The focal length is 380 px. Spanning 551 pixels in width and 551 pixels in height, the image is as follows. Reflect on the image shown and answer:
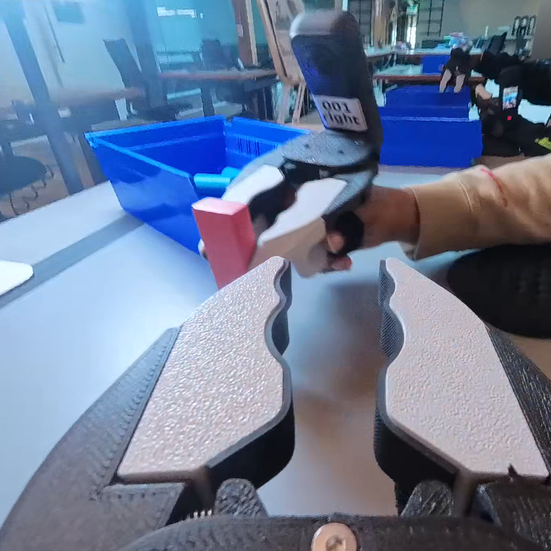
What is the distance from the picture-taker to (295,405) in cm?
24.8

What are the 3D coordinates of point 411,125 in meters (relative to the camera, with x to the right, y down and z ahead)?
(0.281, -0.301, 0.742)

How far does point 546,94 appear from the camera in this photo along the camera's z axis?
3.022ft

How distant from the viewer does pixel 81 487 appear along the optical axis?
0.065 meters

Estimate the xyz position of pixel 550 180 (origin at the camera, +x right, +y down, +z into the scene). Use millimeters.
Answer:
(270, -93, 334)

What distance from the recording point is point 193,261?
44.4 centimetres

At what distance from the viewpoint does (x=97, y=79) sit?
5.336m

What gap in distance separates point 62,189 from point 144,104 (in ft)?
4.555

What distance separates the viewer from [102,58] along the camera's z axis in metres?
5.377

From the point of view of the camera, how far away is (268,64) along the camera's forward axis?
3.758 meters

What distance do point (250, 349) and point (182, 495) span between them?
0.110 ft

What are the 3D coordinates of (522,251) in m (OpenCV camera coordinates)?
(0.253, -0.024, 0.352)

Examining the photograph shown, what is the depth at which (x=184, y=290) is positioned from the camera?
1.275ft

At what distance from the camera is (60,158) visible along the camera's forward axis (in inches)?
27.69
